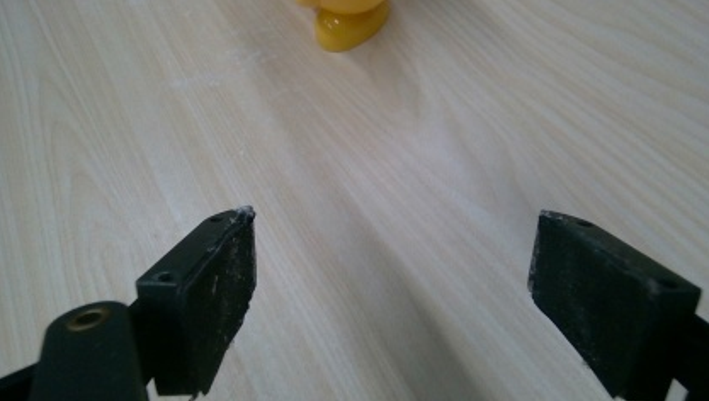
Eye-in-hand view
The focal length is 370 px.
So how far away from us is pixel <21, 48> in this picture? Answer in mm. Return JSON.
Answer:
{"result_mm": 249}
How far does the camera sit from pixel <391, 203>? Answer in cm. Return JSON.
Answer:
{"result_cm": 17.8}
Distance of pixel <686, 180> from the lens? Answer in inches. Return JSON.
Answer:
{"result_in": 6.6}
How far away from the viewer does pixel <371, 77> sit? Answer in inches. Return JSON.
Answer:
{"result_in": 8.2}
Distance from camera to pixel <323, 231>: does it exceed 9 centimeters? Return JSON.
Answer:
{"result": true}
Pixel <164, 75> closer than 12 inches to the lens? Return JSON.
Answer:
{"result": true}
